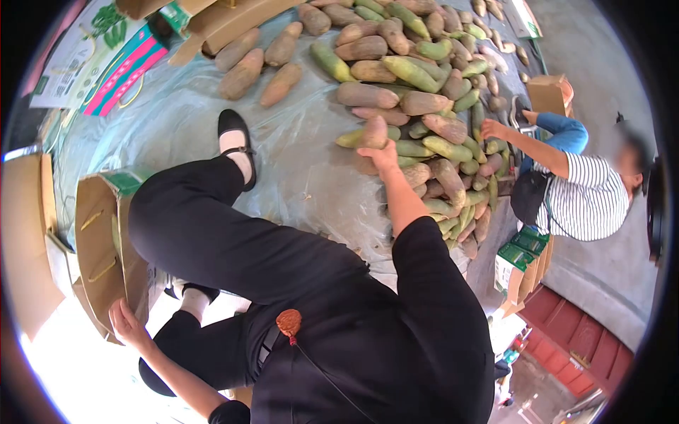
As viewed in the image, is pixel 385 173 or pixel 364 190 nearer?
pixel 385 173

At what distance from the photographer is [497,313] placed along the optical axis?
1.452 metres

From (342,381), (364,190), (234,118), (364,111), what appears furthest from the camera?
(364,190)

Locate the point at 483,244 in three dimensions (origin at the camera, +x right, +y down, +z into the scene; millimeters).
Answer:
(803, 181, 949)

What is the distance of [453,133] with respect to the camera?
0.553 m

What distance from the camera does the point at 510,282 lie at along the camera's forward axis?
0.923 m

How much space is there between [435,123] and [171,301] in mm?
1032

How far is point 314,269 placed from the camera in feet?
1.074

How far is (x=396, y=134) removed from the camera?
607mm

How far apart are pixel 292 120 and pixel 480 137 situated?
735mm

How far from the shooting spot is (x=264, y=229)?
301mm

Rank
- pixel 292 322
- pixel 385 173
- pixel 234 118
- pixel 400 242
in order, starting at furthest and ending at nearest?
1. pixel 234 118
2. pixel 385 173
3. pixel 400 242
4. pixel 292 322

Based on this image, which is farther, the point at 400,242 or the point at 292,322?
the point at 400,242

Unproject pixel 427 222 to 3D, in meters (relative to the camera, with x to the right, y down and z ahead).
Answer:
(0.161, 0.021, 0.347)

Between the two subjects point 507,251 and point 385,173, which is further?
point 507,251

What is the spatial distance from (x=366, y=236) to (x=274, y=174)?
1.239ft

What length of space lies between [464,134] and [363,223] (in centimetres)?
45.6

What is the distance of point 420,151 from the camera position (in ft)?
2.122

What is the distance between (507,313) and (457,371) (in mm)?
2282

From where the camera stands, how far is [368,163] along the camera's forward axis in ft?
1.814

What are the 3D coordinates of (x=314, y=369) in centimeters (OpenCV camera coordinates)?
(-1.9, 16.5, 17.9)

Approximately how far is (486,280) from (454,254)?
486 millimetres

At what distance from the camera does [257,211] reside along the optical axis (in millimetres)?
632
